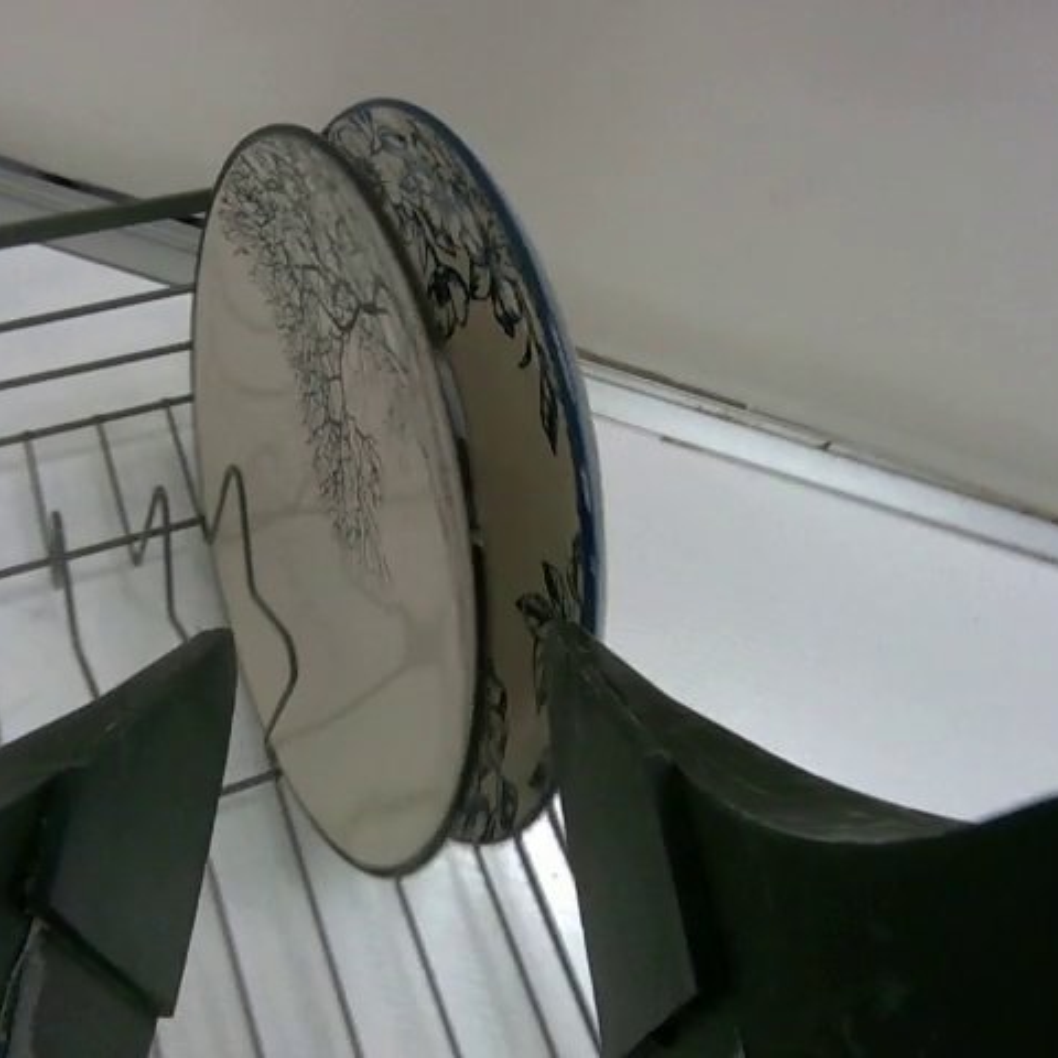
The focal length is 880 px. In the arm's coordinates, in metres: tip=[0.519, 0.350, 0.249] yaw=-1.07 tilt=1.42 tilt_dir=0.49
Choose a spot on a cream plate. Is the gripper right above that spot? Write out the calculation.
Cream plate: at (351, 552)
Spot straight below the gripper: (370, 797)
Gap right in the image ≈ -0.007 m
Gap up in the image ≈ 0.066 m
Image right, in the arm's axes = (cos(yaw), sin(yaw)) = (cos(-1.07), sin(-1.07)) = (0.480, -0.877)
Image up, in the arm's axes = (-sin(yaw), cos(yaw)) = (0.877, 0.480)
Move = gap right × image right + gap up × image up = -0.007 × (0.480, -0.877) + 0.066 × (0.877, 0.480) = (0.055, 0.038) m
Goal = tip + move = (0.519, 0.350) + (0.055, 0.038) = (0.574, 0.388) m
Distance to move = √(0.055² + 0.038²) = 0.067 m
Lined up (within 0.02 m)? 0.067 ≥ 0.02, so no
